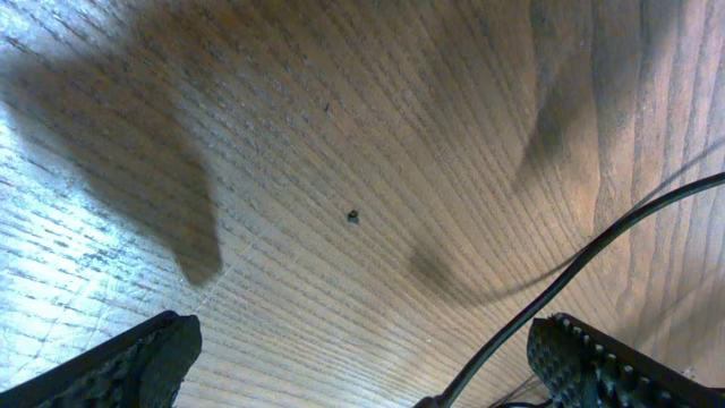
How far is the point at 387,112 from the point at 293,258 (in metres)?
0.051

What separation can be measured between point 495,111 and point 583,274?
12.4cm

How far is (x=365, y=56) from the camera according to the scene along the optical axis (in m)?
0.082

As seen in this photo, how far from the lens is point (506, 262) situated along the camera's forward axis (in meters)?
0.153

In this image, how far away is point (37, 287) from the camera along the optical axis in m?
0.088

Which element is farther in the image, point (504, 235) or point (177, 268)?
point (504, 235)

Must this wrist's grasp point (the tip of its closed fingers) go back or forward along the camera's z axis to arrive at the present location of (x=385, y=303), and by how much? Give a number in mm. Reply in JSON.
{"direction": "forward", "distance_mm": 45}

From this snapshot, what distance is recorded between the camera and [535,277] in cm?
16.8

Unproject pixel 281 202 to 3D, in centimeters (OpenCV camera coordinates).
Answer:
(-2.2, -0.1, 9.8)

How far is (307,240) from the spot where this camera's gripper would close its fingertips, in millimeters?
31

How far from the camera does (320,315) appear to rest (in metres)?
0.131

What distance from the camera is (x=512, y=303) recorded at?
17.5 cm

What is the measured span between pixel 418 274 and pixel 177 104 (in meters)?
0.097

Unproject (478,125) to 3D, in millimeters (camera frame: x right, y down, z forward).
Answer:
(32, -23, 105)

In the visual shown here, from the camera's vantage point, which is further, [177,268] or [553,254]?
[553,254]

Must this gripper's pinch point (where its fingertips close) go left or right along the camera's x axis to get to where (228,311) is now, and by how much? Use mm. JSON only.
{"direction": "left", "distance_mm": 42}

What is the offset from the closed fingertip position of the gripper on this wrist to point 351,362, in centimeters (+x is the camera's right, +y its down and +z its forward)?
(-0.5, 3.4, 6.2)

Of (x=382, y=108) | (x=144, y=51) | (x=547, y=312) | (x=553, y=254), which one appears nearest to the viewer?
(x=144, y=51)

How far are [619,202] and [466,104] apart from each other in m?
0.102

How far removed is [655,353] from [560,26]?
35.6cm

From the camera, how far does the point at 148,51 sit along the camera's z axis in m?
0.068

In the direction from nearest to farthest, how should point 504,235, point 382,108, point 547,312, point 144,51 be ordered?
point 144,51 → point 382,108 → point 504,235 → point 547,312

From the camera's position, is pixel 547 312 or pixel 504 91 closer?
pixel 504 91

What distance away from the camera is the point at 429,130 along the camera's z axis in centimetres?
10.1

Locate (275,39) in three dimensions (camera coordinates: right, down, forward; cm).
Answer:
(-1.8, -3.3, 7.4)

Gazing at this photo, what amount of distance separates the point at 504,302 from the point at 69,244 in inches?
6.45

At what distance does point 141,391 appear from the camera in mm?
80
